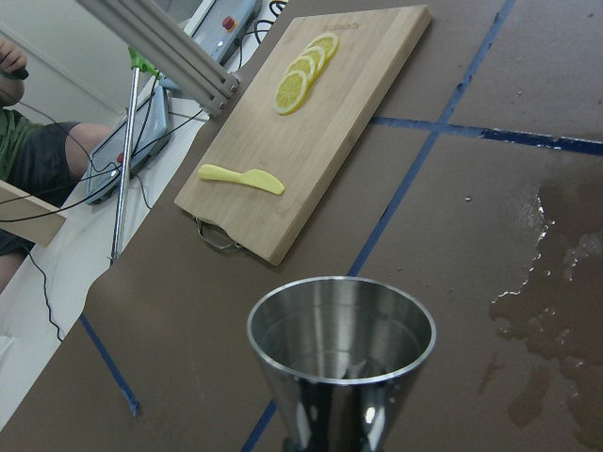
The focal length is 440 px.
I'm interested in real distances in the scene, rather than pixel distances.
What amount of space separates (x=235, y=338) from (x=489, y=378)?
246 millimetres

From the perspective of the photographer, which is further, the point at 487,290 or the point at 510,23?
the point at 510,23

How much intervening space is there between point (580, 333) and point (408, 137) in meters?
0.230

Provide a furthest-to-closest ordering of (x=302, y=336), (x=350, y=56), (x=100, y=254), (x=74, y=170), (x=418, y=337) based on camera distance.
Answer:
1. (x=74, y=170)
2. (x=100, y=254)
3. (x=350, y=56)
4. (x=302, y=336)
5. (x=418, y=337)

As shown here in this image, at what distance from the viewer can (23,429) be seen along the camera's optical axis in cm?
60.4

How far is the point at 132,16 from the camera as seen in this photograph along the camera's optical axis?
560mm

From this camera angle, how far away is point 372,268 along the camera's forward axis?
37.9 centimetres

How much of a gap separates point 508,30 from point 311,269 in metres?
0.293

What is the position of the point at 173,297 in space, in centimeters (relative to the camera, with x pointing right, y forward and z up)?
(-15.7, 53.6, -8.4)

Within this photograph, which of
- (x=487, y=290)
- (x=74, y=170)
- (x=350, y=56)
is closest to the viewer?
(x=487, y=290)

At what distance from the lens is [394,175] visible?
41.4 centimetres

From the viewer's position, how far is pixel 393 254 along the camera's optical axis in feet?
1.226

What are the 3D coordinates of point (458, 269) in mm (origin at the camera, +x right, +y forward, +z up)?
(119, 332, -31)

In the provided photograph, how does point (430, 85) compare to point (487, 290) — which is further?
point (430, 85)

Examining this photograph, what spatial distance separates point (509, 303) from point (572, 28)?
24.9 cm

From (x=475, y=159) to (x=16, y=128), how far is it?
1497 mm

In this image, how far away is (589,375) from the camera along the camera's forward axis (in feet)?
0.832

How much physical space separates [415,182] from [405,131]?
6.5 centimetres

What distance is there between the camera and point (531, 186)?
328 mm

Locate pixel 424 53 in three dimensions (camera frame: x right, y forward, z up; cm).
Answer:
(13.1, 46.8, 18.7)

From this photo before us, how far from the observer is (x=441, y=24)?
18.56 inches

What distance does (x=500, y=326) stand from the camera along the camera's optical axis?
29.5 centimetres

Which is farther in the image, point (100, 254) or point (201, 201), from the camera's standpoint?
point (100, 254)
